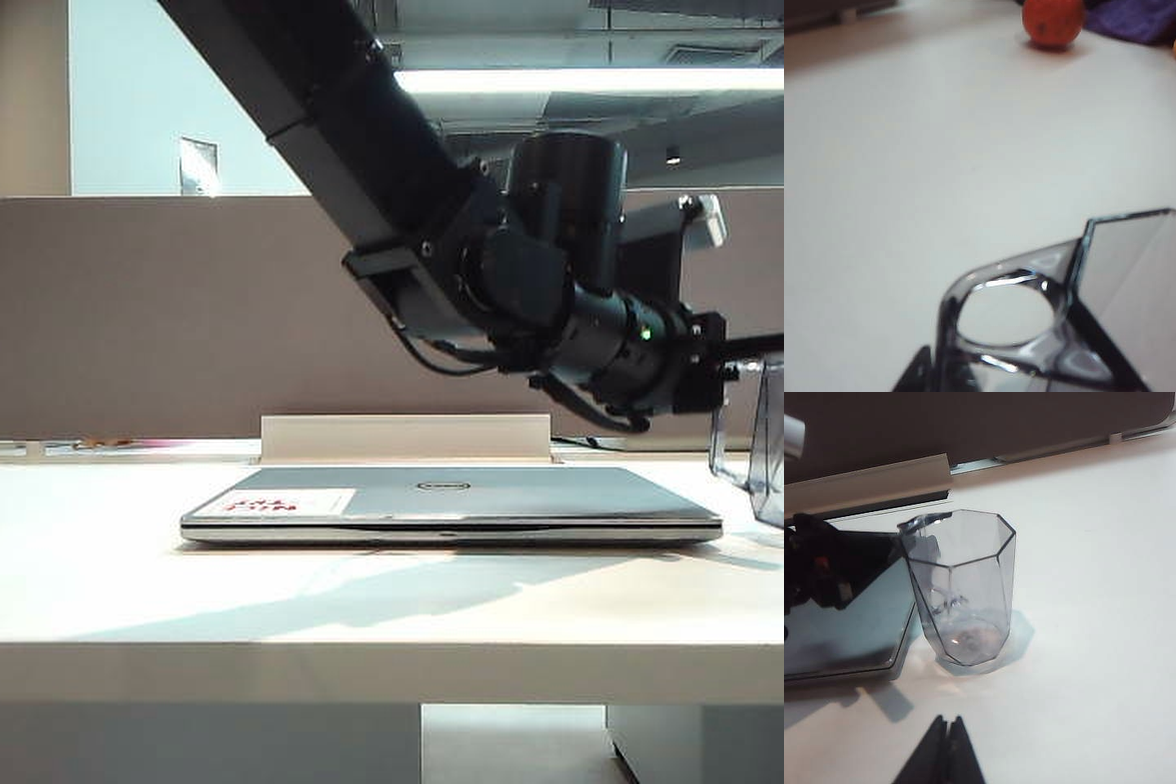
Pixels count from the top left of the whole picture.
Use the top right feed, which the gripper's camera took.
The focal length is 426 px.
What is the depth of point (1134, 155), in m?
0.36
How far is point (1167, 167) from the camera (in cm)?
35.1
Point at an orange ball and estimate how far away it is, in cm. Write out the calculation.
Pixel: (1054, 14)
Endpoints: (1022, 14), (1084, 14)
Size in the image = 1084 − 1022 = 62 px
Real size ≈ 7.6 cm
Distance from the camera = focal length × real size / size in the image = 426 × 7.6 / 62 = 52.2 cm
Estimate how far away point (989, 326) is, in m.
0.22
